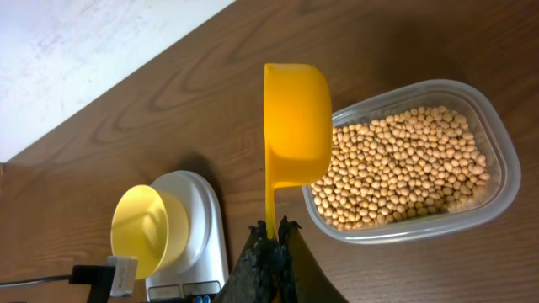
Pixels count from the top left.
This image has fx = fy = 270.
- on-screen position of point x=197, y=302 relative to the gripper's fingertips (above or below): below
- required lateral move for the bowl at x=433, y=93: right
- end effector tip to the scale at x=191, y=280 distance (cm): 32.4
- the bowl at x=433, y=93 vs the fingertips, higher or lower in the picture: higher
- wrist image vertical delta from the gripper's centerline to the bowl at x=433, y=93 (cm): 2.1 up
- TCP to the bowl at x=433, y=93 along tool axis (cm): 15.1
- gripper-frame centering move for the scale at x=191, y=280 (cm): 10.3 left and 24.3 down
